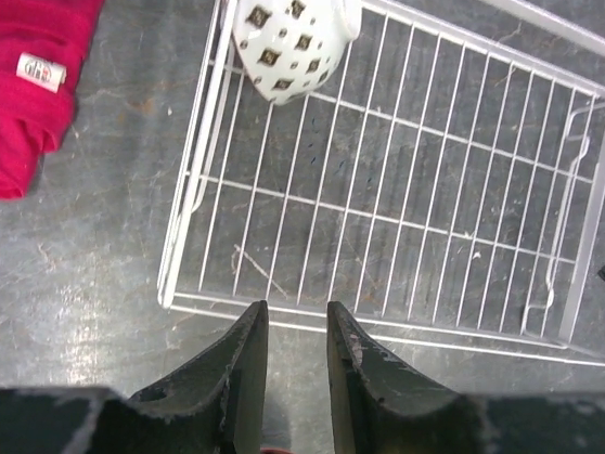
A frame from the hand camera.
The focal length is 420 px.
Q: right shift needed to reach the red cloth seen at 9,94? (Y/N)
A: N
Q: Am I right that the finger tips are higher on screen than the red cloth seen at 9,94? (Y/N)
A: N
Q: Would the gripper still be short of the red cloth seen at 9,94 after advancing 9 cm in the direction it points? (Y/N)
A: Y
